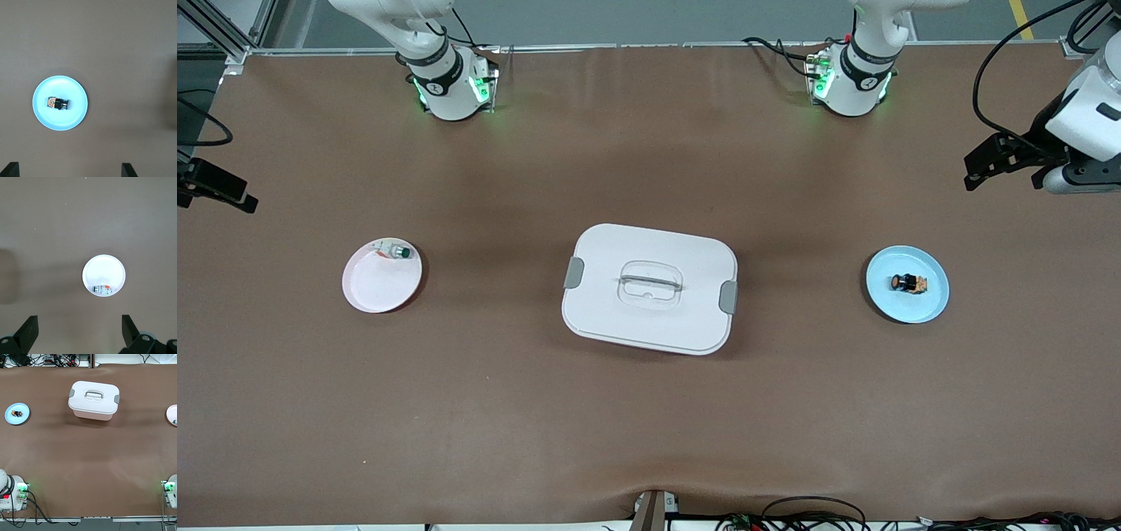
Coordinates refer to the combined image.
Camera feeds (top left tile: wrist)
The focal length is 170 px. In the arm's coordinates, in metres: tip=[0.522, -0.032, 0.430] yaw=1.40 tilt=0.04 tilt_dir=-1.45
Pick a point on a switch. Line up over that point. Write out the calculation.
Switch: pixel (58, 103)
Going straight down, the gripper lands at: (83, 112)
Offset right in the picture: about -0.080 m
Offset up in the picture: about 0.033 m
Picture right, in the arm's axes = (cos(yaw), sin(yaw)) = (cos(1.40), sin(1.40)) = (0.170, 0.985)
Picture up, in the arm's axes = (-sin(yaw), cos(yaw)) = (-0.985, 0.170)
Move = offset right * picture right + offset up * picture up = -0.080 * (0.170, 0.985) + 0.033 * (-0.985, 0.170) = (-0.046, -0.073) m
Goal = tip + move = (0.522, -0.032) + (-0.046, -0.073) = (0.476, -0.105) m
Length of the move = sqrt((-0.046)^2 + (-0.073)^2) = 0.086 m
Lined up to begin with (within 0.02 m)? 0.086 >= 0.02, so no
